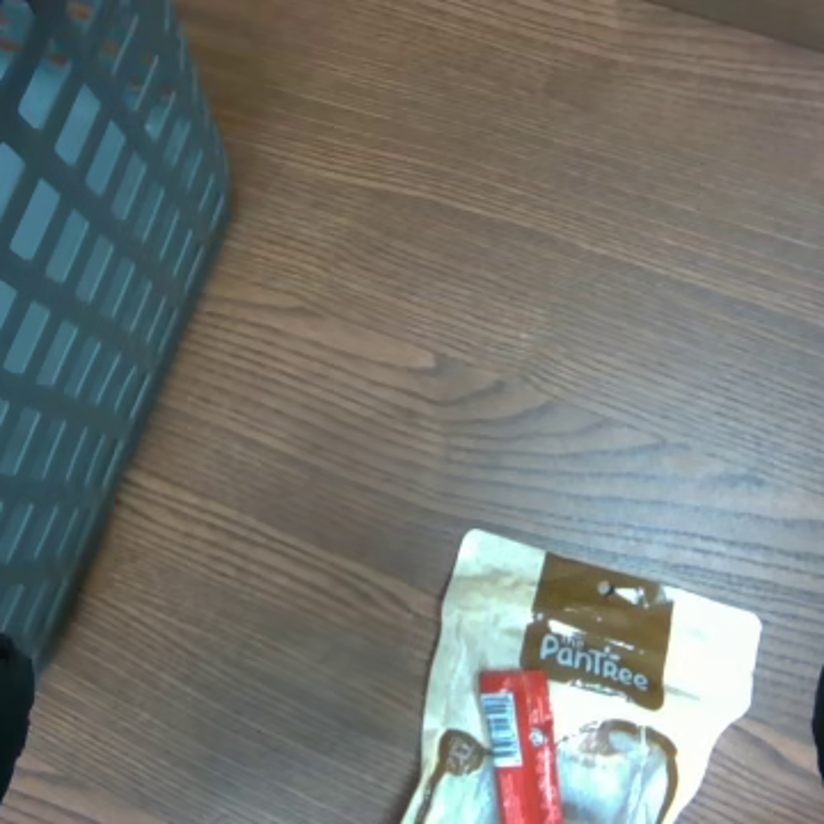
**Range to the barcode, in centimetres? Just the number.**
36

**Range to the snack bag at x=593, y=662, in centimetres? Just the number.**
36

**Relative to where the hand is now, is the snack bag left or right?**
right

**Does the barcode lie left or right of the jaws?**
right

**If I want the jaws centered on the barcode vertically in the wrist view, how far up or down do I go, in centimetres? Just the number. Use signs: + is up.**
-21

